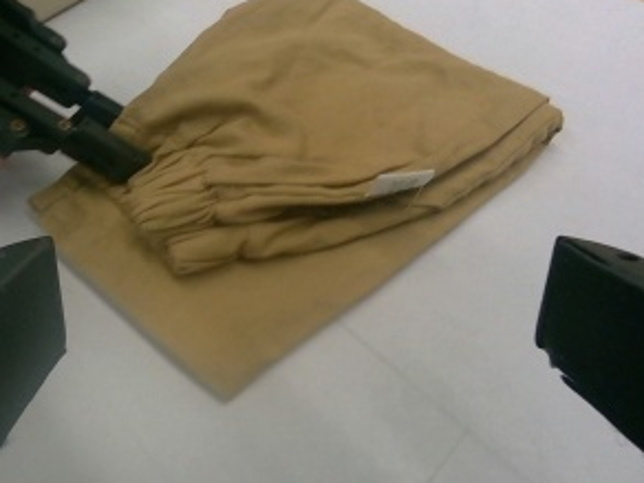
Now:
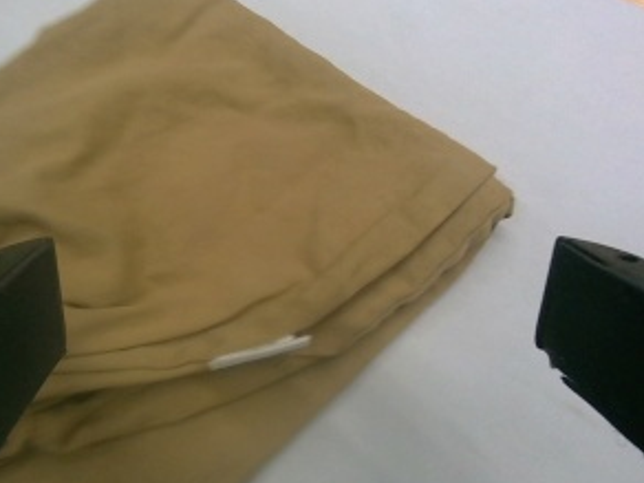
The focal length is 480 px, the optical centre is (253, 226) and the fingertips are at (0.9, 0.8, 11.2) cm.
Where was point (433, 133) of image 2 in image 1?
[502, 79]
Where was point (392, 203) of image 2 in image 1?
[475, 119]
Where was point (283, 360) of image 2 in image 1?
[407, 205]
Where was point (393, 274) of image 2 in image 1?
[480, 159]
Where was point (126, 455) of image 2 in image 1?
[302, 265]
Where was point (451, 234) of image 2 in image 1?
[519, 135]
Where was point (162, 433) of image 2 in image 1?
[325, 252]
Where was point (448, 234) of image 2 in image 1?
[517, 135]
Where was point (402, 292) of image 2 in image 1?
[486, 169]
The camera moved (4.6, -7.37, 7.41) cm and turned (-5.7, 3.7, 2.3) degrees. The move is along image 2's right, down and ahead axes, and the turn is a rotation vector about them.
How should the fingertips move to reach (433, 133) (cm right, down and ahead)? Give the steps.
Match in image 1: (502, 79)
Lens distortion: small
With the camera's turn undone = (502, 79) rotated by (5.7, -3.7, -2.3) degrees = (465, 21)
Shift in y = 21 - 133 = -112 px
Pixels from centre = 21 - 226 = -205 px
Depth = (focal length * move down - pixels from centre * move ahead) / shift = (480 * (-7.37) - (-205) * 7.41) / (-112) = (-3537.6 - (-1519.05)) / (-112) = -2018.55 / (-112) = 18.0 cm
Right of the camera = (x - centre x) * depth / focal length = (433 - 253) * 18.0 / 480 = 6.8 cm
Down from the camera = (y - centre y) * depth / focal length = (133 - 226) * 18.0 / 480 = -3.5 cm
Offset = (right, down, depth) - fingertips = (6.8, -3.5, 18.0) - (0.9, 0.8, 11.2) = (5.9, -4.3, 6.8) cm
Would closing now pinch that exact spot? no
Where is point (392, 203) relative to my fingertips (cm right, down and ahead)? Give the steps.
Match in image 1: (475, 119)
Lens distortion: small
With the camera's turn undone = (475, 119) rotated by (5.7, -3.7, -2.3) degrees = (439, 63)
Shift in y = 63 - 203 = -140 px
Pixels from centre = 63 - 226 = -163 px
Depth = (focal length * move down - pixels from centre * move ahead) / shift = (480 * (-7.37) - (-163) * 7.41) / (-140) = (-3537.6 - (-1207.83)) / (-140) = -2329.77 / (-140) = 16.6 cm
Right of the camera = (x - centre x) * depth / focal length = (392 - 253) * 16.6 / 480 = 4.8 cm
Down from the camera = (y - centre y) * depth / focal length = (203 - 226) * 16.6 / 480 = -0.8 cm
Offset = (right, down, depth) - fingertips = (4.8, -0.8, 16.6) - (0.9, 0.8, 11.2) = (3.9, -1.6, 5.4) cm
Would closing now pinch that exact spot? no
